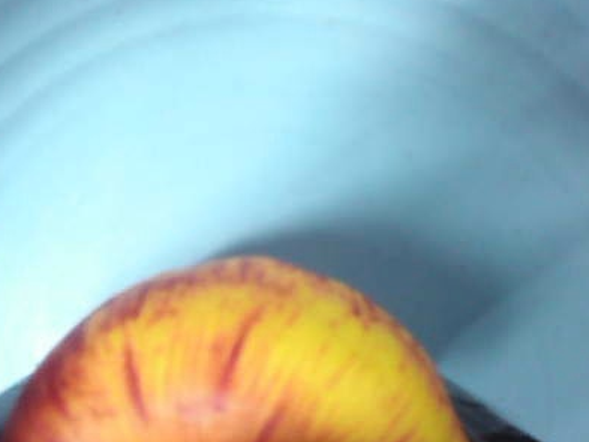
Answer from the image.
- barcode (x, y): no barcode in this image
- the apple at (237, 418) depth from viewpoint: 7.5 centimeters
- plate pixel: (189, 90)
